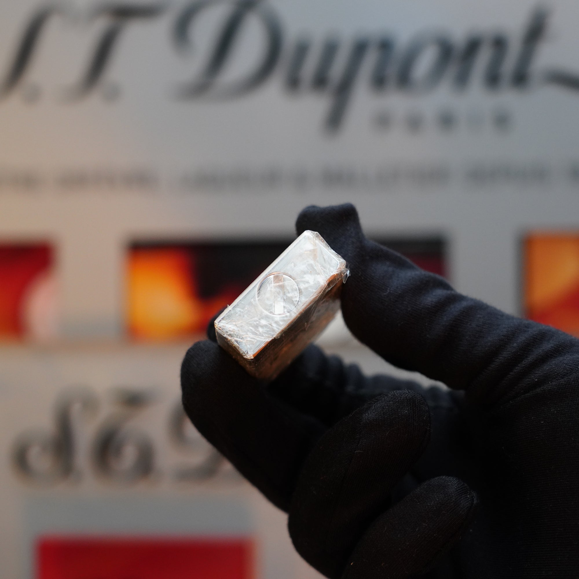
width across the circular emblem on lighter near [278, 293] (metres): 0.010
